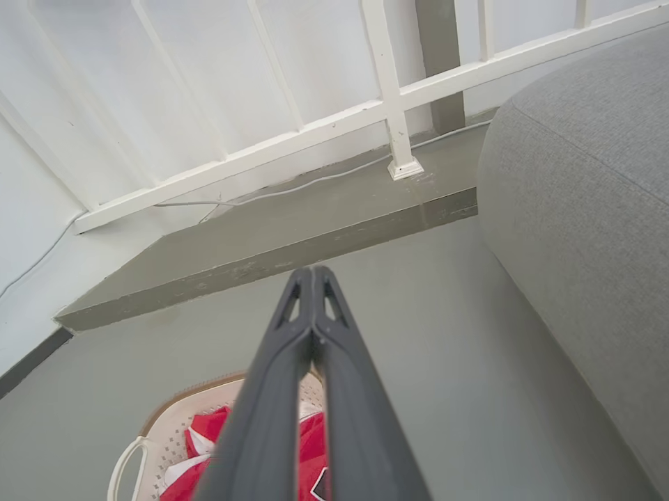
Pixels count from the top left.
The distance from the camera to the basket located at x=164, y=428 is 0.463 meters.
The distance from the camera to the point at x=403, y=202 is 0.762 meters.
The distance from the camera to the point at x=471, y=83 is 0.728 meters.
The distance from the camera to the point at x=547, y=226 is 0.371 meters.
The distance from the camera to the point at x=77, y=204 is 0.828 meters.
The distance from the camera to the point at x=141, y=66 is 0.834 meters.
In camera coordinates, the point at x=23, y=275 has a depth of 0.778 meters.
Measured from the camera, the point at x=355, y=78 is 0.925 meters away.
